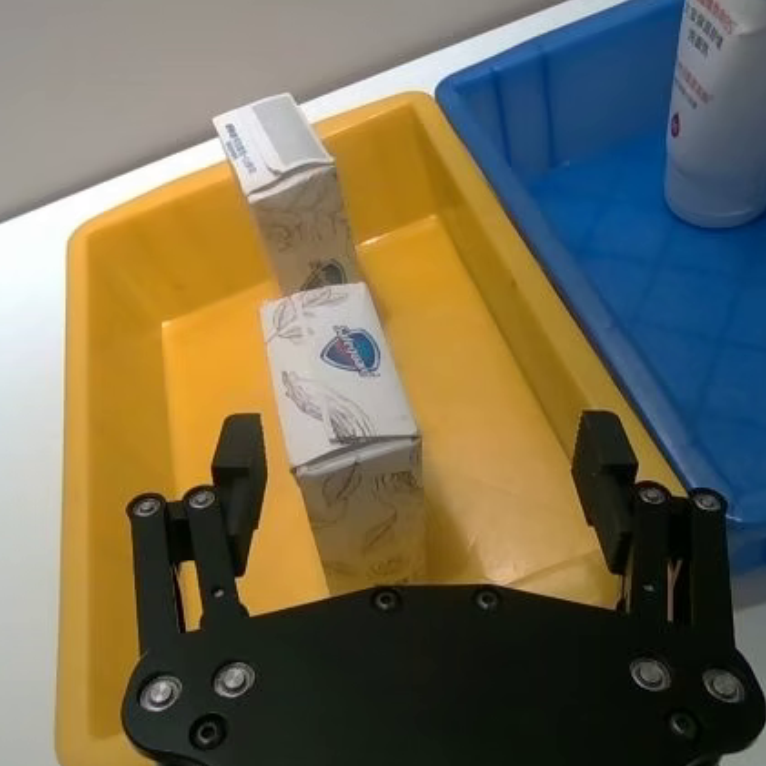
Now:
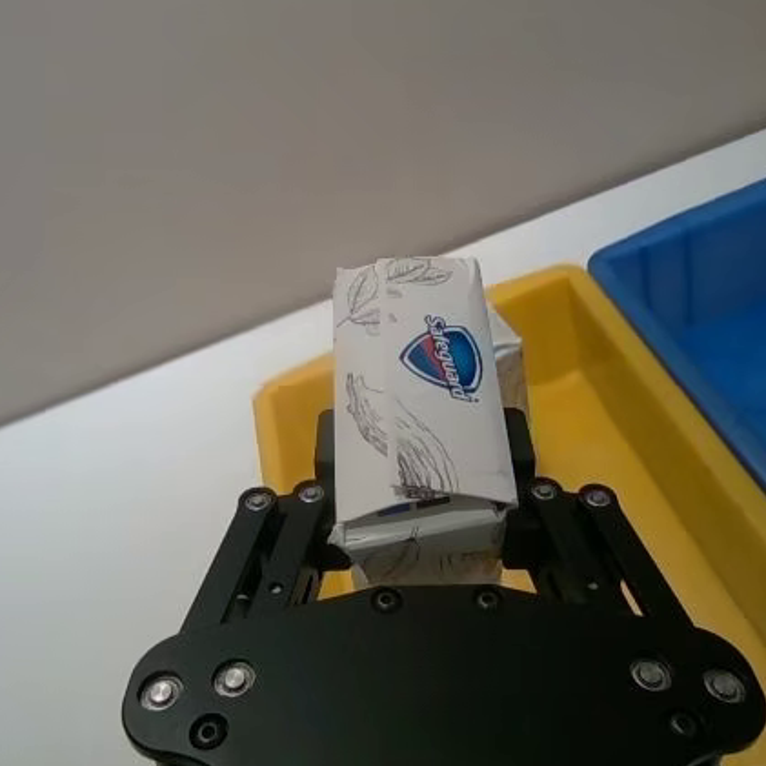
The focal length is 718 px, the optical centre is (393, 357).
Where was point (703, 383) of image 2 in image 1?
[534, 210]
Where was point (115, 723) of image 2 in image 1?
out of view
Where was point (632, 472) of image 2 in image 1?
[476, 317]
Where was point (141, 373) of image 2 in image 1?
out of view
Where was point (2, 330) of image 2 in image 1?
out of view
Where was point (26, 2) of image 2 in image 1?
out of view
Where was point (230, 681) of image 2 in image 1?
on the gripper
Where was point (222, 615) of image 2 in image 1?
on the gripper
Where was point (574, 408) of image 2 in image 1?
[424, 255]
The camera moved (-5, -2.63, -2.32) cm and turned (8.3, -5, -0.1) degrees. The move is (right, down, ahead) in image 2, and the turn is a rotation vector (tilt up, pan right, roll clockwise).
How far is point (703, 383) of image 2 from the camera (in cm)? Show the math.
In image 1: (534, 210)
Lens distortion: small
Corrected for the turn = (534, 210) rotated by (-8.3, 5, 0.1) degrees = (597, 314)
Shift in x = 597 - 703 = -106 px
Pixels from centre = 597 - 393 = 204 px
Depth = (focal length · move right - pixels from centre · move ahead) / shift = (718 · (-5) - 204 · (-2.32)) / (-106) = (-3590 - (-473.28)) / (-106) = -3116.72 / (-106) = 29.4 cm
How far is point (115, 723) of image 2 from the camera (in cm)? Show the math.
In image 1: out of view, so can't triangulate
Depth by eye ≈ 33.3 cm
